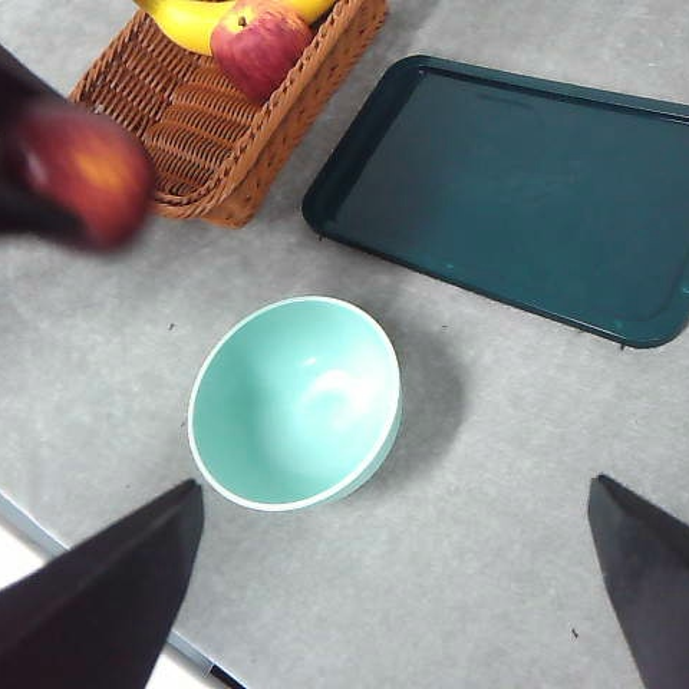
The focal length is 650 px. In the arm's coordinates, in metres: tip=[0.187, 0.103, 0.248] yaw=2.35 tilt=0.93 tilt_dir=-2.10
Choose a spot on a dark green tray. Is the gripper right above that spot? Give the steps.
Dark green tray: at (577, 204)
Where the gripper would land: (545, 628)
Offset right in the picture ~ 0.046 m
Offset up in the picture ~ 0.239 m
Picture right, in the arm's axes = (cos(yaw), sin(yaw)) = (cos(2.35), sin(2.35)) = (-0.703, 0.711)
Picture up, in the arm's axes = (-sin(yaw), cos(yaw)) = (-0.711, -0.703)
Move = offset right * picture right + offset up * picture up = 0.046 * (-0.703, 0.711) + 0.239 * (-0.711, -0.703) = (-0.202, -0.135) m
Goal = tip + move = (0.187, 0.103) + (-0.202, -0.135) = (-0.015, -0.032) m
Length of the move = sqrt((-0.202)**2 + (-0.135)**2) = 0.243 m
Lined up (within 0.02 m)? 0.243 >= 0.02, so no
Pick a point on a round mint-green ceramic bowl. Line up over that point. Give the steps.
Round mint-green ceramic bowl: at (293, 415)
Where the gripper would land: (545, 628)
Offset right in the picture ~ -0.136 m
Offset up in the picture ~ 0.119 m
Picture right, in the arm's axes = (cos(yaw), sin(yaw)) = (cos(2.35), sin(2.35)) = (-0.703, 0.711)
Picture up, in the arm's axes = (-sin(yaw), cos(yaw)) = (-0.711, -0.703)
Move = offset right * picture right + offset up * picture up = -0.136 * (-0.703, 0.711) + 0.119 * (-0.711, -0.703) = (0.011, -0.180) m
Goal = tip + move = (0.187, 0.103) + (0.011, -0.180) = (0.198, -0.077) m
Length of the move = sqrt(0.011**2 + (-0.180)**2) = 0.180 m
Lined up before moving (within 0.02 m)? 0.180 >= 0.02, so no
